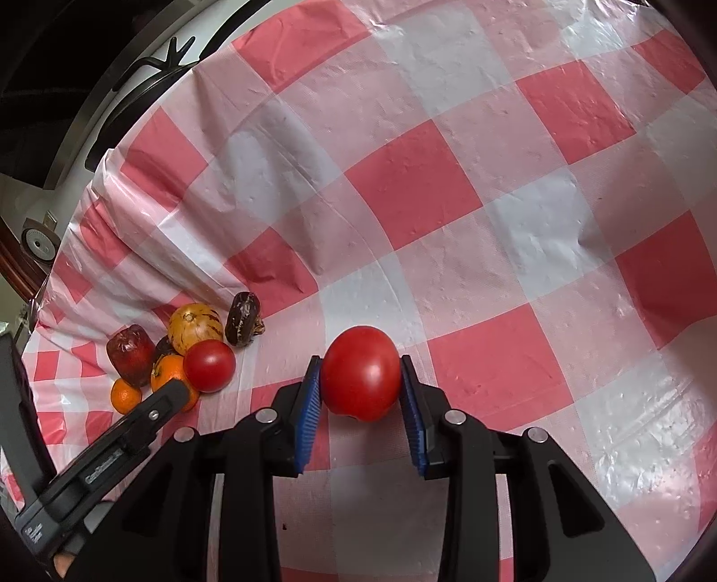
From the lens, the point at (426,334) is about 13.7 cm away.
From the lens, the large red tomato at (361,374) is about 10.0 cm away.
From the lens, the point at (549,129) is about 10.0 cm away.
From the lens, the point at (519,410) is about 9.4 cm away.
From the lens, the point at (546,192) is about 11.2 cm away.
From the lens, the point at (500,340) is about 11.7 cm away.
